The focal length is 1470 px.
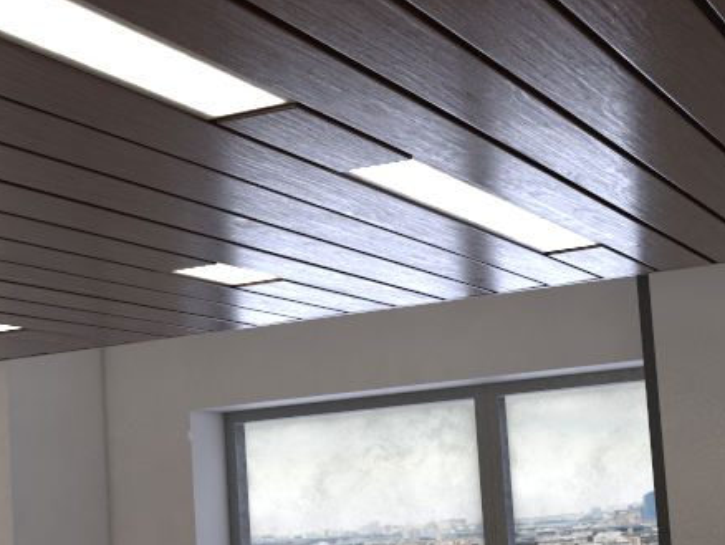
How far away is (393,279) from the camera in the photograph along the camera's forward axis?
209 inches

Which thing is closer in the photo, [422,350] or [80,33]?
[80,33]

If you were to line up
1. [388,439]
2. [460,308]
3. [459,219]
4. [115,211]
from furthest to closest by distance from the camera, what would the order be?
[388,439] > [460,308] > [459,219] > [115,211]

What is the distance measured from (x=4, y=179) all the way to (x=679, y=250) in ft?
8.11

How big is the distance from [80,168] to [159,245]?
966 millimetres

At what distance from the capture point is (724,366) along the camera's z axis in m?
6.67

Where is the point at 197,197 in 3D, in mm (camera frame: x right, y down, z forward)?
(-426, -191, 3867)

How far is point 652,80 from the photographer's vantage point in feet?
10.0

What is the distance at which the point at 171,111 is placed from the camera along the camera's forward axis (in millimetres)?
3095

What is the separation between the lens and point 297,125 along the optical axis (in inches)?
127

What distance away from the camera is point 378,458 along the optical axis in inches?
338

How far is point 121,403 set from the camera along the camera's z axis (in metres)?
8.96

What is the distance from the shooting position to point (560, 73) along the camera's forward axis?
2.97 m

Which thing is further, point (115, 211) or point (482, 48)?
point (115, 211)

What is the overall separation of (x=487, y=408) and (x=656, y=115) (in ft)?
16.6

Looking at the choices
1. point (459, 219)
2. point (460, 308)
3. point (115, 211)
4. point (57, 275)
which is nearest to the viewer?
point (115, 211)

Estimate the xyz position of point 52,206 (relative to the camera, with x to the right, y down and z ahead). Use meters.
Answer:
(-0.80, -0.17, 3.86)

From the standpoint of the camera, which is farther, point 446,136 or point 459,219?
point 459,219

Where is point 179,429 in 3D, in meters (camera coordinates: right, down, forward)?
(-1.08, 0.94, 8.74)

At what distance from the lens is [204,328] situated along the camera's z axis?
627 centimetres

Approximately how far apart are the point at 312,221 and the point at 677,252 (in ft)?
4.98

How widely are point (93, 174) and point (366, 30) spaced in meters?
1.14

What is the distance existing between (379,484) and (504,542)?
0.87 metres
